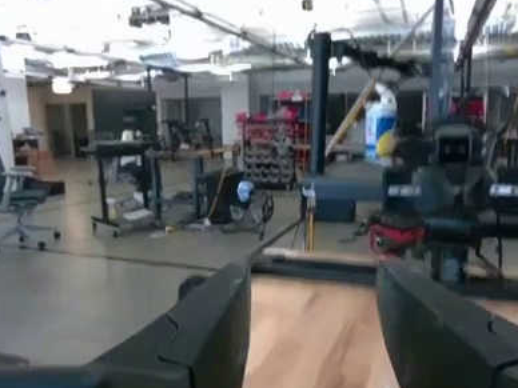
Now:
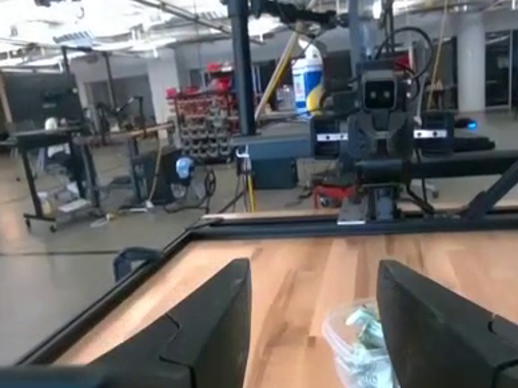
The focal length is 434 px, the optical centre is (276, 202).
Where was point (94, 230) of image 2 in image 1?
[152, 240]
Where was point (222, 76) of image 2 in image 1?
[291, 105]
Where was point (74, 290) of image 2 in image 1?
[127, 296]
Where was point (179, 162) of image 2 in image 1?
[241, 185]
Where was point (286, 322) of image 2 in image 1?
[342, 376]
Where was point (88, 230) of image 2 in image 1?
[147, 239]
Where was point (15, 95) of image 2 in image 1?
[100, 106]
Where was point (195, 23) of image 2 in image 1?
[272, 52]
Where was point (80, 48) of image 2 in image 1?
[163, 68]
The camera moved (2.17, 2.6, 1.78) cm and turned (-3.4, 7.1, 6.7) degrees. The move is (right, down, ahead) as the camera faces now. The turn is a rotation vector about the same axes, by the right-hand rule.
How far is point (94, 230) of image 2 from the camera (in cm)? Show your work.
In image 1: (152, 240)
Lens distortion: small
With the camera's turn undone = (152, 240) rotated by (3.4, -7.1, -6.7) degrees = (96, 233)
Disparity in y = 233 - 230 = 3 px, too small to triangulate
Depth ≈ 359.2 cm
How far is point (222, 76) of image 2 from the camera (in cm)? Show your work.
In image 1: (291, 105)
Lens distortion: small
With the camera's turn undone = (291, 105) rotated by (3.4, -7.1, -6.7) degrees = (224, 79)
Disparity in y = 79 - 76 = 3 px, too small to triangulate
Depth ≈ 432.8 cm
